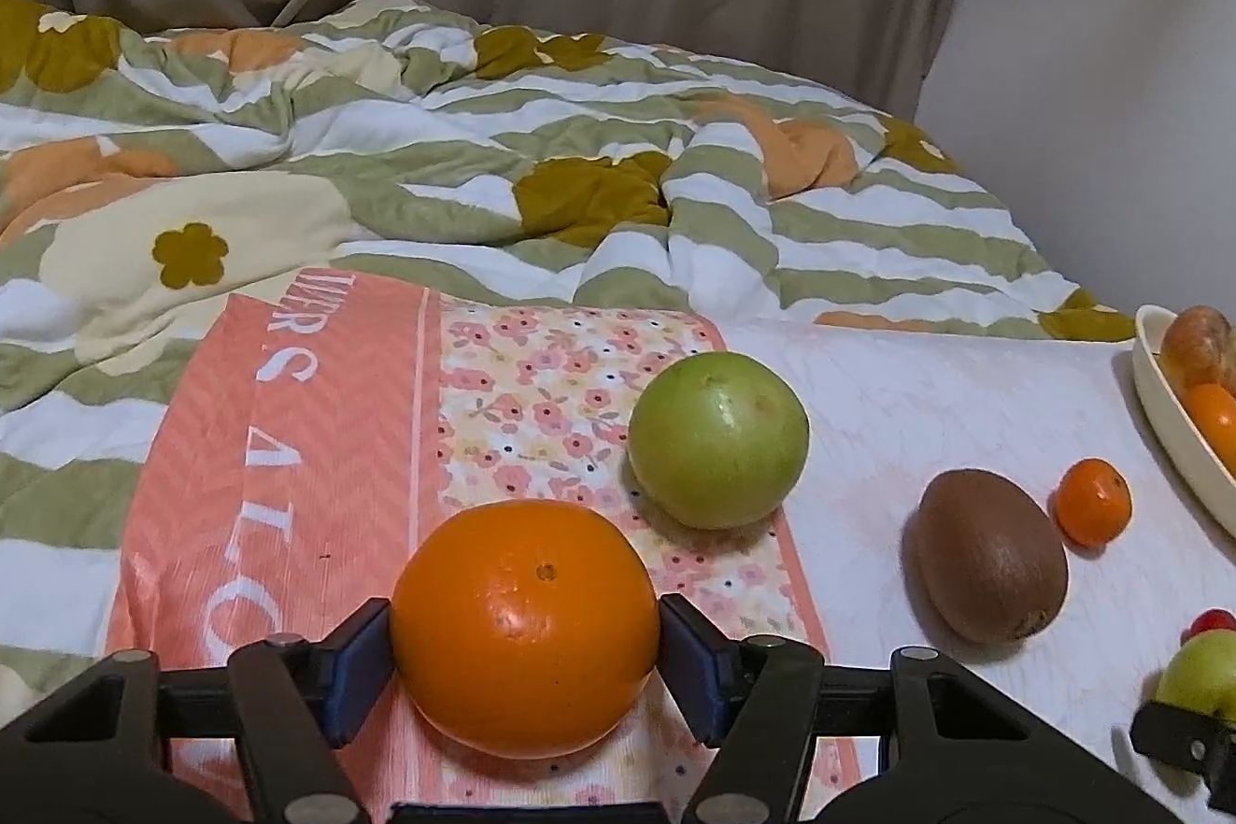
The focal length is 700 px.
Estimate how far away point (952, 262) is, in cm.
71.8
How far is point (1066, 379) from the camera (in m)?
0.29
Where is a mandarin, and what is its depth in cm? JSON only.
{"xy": [525, 610], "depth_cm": 12.7}
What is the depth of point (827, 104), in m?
0.99
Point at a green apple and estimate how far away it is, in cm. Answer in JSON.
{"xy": [717, 433], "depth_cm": 18.0}
